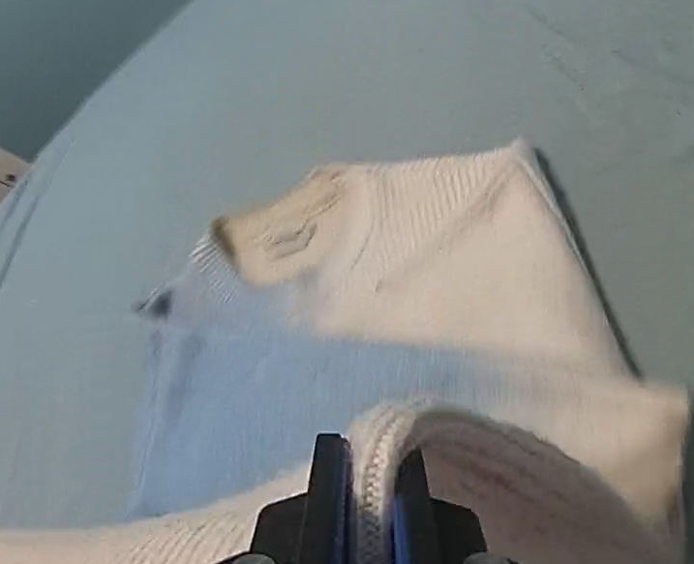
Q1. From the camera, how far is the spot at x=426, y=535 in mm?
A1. 84 mm

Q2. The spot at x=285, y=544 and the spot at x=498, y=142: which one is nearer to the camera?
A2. the spot at x=285, y=544

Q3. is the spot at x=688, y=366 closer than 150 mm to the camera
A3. no

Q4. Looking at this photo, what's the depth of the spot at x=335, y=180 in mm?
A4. 486 mm

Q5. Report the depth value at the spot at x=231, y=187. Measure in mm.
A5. 600 mm

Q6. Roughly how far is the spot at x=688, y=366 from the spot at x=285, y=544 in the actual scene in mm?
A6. 298 mm

